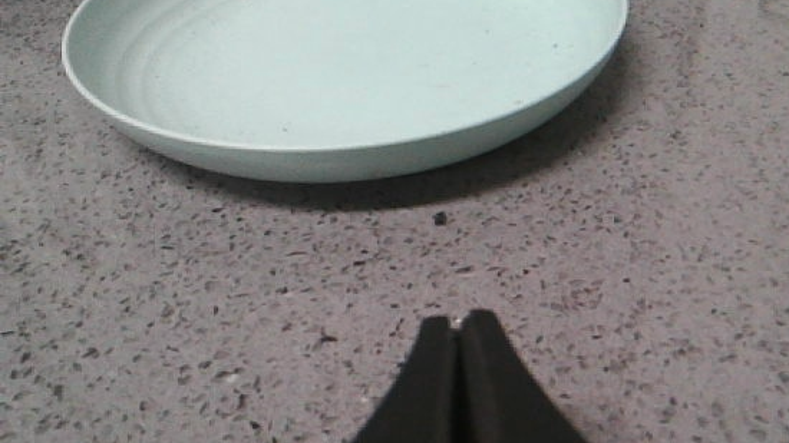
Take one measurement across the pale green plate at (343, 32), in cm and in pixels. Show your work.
Real span ≈ 18.3 cm
Opposite edges: (63, 64), (625, 27)
Span in the image = √((625 - 63)² + (64 - 27)²) = 563 px
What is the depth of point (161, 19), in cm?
29.3
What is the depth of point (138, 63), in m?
0.269
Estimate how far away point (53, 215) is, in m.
0.209
